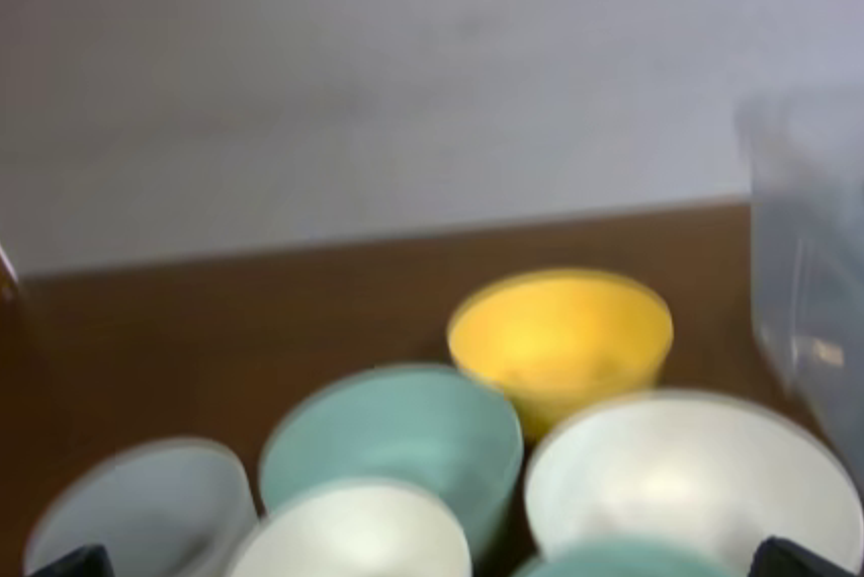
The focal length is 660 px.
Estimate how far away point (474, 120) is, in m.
0.560
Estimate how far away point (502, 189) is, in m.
0.591
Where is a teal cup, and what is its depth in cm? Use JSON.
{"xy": [405, 424], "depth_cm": 35.1}
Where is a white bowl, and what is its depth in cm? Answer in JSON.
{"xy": [678, 466], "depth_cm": 29.9}
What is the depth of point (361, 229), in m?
0.625
